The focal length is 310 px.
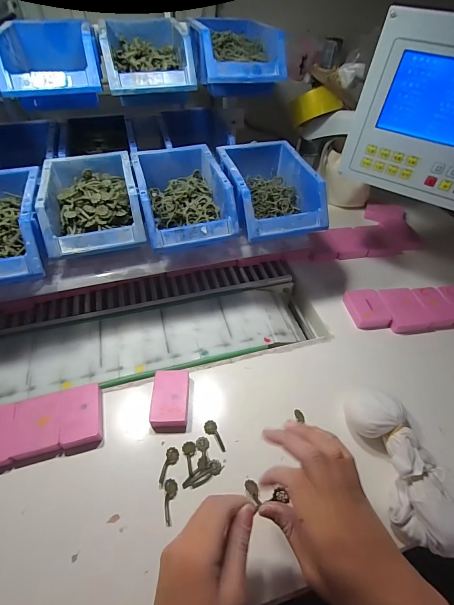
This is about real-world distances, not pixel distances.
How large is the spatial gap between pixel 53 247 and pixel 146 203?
126 mm

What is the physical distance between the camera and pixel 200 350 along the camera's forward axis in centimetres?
45.5

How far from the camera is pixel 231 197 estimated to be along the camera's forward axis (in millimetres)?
418

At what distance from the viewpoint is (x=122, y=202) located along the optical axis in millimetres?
436

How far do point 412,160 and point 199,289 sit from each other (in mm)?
363

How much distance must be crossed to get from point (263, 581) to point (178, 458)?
0.14 m

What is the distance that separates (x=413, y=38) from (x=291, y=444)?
452 mm

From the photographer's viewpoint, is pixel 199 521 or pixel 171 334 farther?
pixel 171 334

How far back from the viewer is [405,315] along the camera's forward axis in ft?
1.63

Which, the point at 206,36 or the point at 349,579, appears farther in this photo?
the point at 206,36

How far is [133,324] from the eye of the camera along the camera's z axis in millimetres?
485

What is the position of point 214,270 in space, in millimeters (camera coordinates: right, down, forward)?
(-22, -59, 575)

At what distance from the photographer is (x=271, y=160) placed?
530 millimetres

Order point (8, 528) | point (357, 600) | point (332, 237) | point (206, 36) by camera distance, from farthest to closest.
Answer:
point (332, 237) → point (206, 36) → point (8, 528) → point (357, 600)

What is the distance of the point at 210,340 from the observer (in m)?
0.47

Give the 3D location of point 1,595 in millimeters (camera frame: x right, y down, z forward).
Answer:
(-217, 282, 300)

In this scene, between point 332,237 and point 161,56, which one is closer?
point 161,56

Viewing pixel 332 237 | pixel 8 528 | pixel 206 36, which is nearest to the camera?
pixel 8 528

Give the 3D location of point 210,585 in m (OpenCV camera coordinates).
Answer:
(-0.012, 0.198, 0.218)

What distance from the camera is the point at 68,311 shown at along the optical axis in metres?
0.51

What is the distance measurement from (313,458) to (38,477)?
304mm

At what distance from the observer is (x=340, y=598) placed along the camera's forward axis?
0.22m

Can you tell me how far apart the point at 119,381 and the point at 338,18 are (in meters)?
1.16
